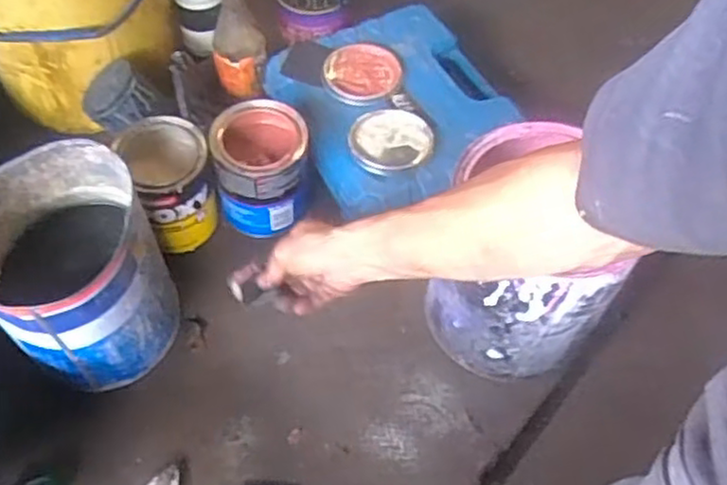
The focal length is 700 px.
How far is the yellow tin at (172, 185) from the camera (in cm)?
78.3
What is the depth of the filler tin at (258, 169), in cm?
78.4
